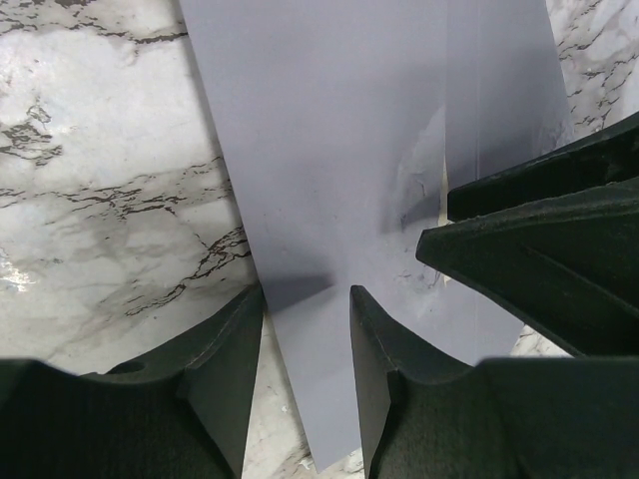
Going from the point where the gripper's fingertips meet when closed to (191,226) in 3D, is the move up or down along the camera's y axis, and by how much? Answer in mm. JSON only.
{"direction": "up", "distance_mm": 25}

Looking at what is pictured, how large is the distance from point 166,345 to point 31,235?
61mm

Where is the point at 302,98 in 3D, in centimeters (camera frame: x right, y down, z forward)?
(-0.7, -5.0, 13.3)

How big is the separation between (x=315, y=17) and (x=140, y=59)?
5.5cm

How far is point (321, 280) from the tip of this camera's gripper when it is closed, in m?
0.017

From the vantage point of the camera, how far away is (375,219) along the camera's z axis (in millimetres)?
165

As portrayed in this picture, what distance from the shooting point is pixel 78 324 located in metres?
0.128

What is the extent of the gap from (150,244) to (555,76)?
0.623ft

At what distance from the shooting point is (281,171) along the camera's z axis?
139mm

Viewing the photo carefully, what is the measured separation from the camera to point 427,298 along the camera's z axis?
0.196 meters

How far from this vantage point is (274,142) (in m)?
0.135

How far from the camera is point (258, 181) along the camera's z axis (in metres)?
0.136

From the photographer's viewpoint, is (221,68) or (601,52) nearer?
(221,68)

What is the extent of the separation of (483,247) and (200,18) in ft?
0.369

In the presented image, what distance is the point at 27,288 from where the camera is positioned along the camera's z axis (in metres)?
0.117

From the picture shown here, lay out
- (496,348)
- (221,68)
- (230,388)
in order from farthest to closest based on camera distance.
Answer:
(496,348), (221,68), (230,388)

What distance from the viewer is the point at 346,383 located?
195 mm

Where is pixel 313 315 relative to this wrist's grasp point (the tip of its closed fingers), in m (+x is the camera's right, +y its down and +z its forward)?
(0.002, 0.012, 0.020)

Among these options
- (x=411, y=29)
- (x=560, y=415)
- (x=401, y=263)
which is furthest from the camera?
(x=401, y=263)

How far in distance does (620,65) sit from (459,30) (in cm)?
10.9

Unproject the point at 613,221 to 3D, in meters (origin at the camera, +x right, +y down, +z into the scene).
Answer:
(0.078, -0.006, 0.104)

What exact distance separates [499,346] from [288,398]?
0.138m

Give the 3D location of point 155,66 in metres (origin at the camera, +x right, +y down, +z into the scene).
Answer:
(-0.048, -0.051, 0.111)

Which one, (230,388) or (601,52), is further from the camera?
(601,52)

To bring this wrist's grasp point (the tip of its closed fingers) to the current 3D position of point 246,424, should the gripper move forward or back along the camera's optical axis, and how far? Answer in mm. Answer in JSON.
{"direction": "back", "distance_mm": 34}

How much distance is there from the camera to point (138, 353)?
0.141 meters

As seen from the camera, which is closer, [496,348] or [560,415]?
[560,415]
